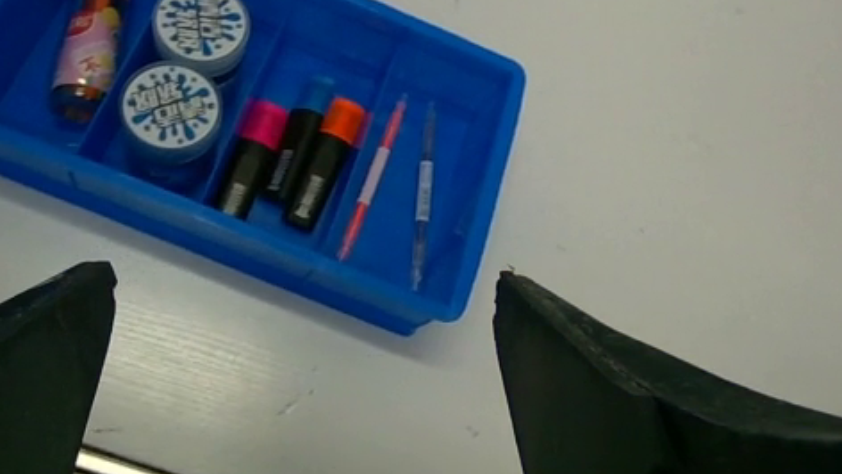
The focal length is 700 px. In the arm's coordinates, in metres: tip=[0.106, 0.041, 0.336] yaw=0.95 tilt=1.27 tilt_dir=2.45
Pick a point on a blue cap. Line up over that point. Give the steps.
Blue cap: at (318, 91)
Where the gripper would land: (207, 417)
Offset right in the picture ≈ 0.061 m
Offset up in the picture ≈ 0.231 m
Picture right, in the arm's axes = (cos(yaw), sin(yaw)) = (cos(0.95), sin(0.95)) = (0.582, 0.813)
Picture up, in the arm's axes = (-sin(yaw), cos(yaw)) = (-0.813, 0.582)
Move = offset right × picture right + offset up × picture up = 0.061 × (0.582, 0.813) + 0.231 × (-0.813, 0.582) = (-0.152, 0.184) m
New position = tip + move = (0.106, 0.041) + (-0.152, 0.184) = (-0.046, 0.225) m
Length of the move = √((-0.152)² + 0.184²) = 0.239 m
Lined up before moving (within 0.02 m)? 0.239 ≥ 0.02, so no
